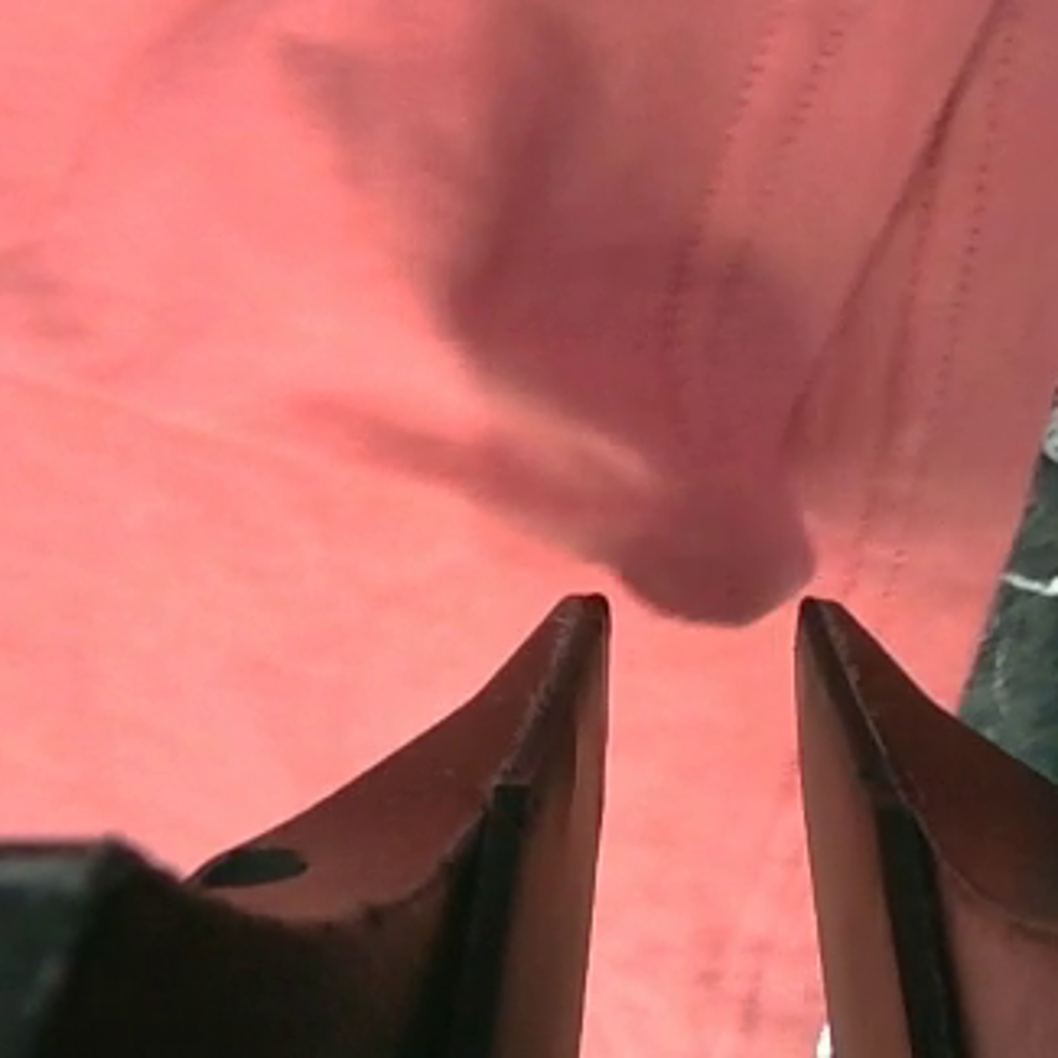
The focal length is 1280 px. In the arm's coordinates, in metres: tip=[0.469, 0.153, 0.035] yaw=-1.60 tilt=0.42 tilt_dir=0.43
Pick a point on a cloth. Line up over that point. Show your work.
Cloth: pixel (343, 167)
Where the gripper would land: (716, 571)
Offset right in the picture ≈ -0.041 m
Offset up in the picture ≈ 0.050 m
Picture right, in the arm's axes = (cos(yaw), sin(yaw)) = (cos(-1.60), sin(-1.60)) = (-0.029, -1.000)
Picture up, in the arm's axes = (-sin(yaw), cos(yaw)) = (1.000, -0.029)
Move = offset right × picture right + offset up × picture up = -0.041 × (-0.029, -1.000) + 0.050 × (1.000, -0.029) = (0.051, 0.040) m
Goal = tip + move = (0.469, 0.153) + (0.051, 0.040) = (0.520, 0.193) m
Distance to move = √(0.051² + 0.040²) = 0.065 m
Already lined up (within 0.02 m)? 0.065 ≥ 0.02, so no
